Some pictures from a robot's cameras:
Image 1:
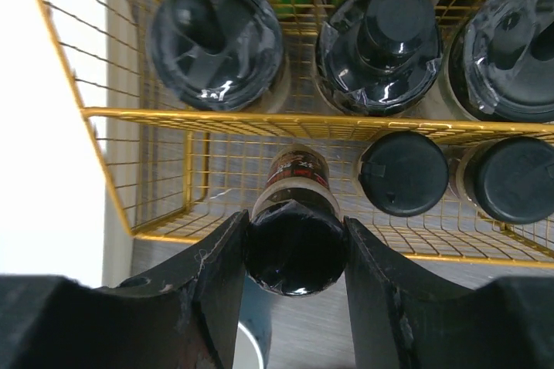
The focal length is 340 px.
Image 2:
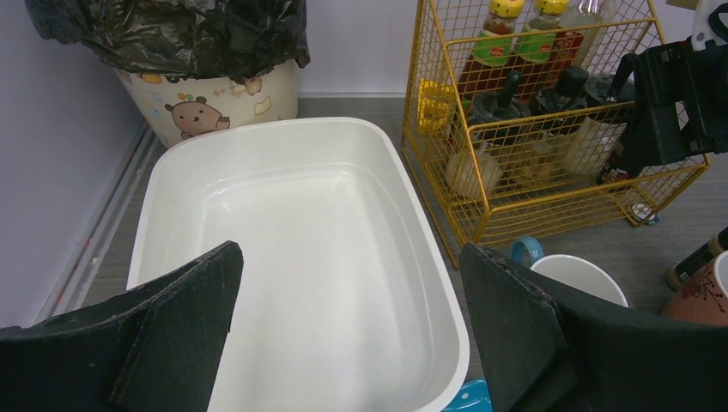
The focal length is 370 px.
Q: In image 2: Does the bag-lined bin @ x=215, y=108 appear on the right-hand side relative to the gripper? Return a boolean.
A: false
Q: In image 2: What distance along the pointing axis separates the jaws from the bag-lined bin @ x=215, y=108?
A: For the fingertips to be even with the bag-lined bin @ x=215, y=108, the arm must advance 282 millimetres.
